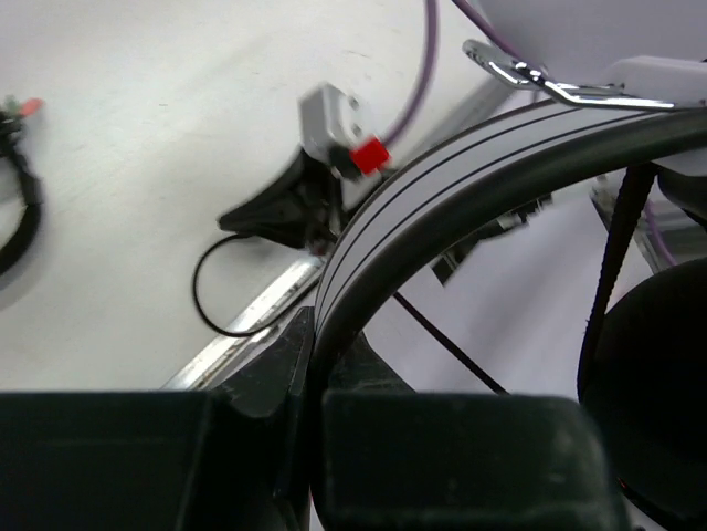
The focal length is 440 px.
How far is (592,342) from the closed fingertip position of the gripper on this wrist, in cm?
10.2

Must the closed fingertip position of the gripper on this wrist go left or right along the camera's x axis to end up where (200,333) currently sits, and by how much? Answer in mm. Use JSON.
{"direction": "left", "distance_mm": 138}

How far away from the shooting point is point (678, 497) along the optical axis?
0.429 ft

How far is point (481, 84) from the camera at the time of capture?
635mm

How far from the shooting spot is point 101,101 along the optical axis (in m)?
0.39

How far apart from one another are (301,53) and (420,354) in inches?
15.40

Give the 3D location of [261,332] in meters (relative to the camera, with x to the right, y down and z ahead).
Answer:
(-0.089, 0.066, 0.459)

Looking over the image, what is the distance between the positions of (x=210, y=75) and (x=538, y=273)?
0.54 metres

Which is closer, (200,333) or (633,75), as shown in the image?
(633,75)

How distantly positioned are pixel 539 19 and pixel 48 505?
798mm

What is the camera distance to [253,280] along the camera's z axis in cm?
45.6

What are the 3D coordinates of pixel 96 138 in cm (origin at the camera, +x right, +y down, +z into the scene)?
(-22.5, -11.8, 38.9)

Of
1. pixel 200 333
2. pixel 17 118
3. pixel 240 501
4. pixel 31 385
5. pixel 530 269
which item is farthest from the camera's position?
pixel 530 269

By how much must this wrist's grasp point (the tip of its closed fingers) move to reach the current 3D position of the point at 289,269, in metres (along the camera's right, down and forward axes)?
(-0.055, -0.017, 0.327)

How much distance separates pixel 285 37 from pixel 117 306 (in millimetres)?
339

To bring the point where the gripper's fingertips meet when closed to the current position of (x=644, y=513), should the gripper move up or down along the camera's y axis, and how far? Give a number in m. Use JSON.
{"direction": "down", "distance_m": 0.063}

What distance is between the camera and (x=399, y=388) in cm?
8.0

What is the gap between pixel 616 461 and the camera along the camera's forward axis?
0.15 metres

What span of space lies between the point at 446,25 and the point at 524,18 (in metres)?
0.15

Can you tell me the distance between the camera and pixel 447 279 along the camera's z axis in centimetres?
59.1

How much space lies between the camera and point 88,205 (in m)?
0.38

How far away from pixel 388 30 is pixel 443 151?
0.54 m

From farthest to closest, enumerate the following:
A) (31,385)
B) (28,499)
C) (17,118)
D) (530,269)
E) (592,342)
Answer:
(530,269)
(31,385)
(17,118)
(592,342)
(28,499)

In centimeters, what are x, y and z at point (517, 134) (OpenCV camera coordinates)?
(3.5, -2.7, 8.6)

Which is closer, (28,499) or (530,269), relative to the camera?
(28,499)

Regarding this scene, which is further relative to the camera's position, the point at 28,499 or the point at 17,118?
the point at 17,118

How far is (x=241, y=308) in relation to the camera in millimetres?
449
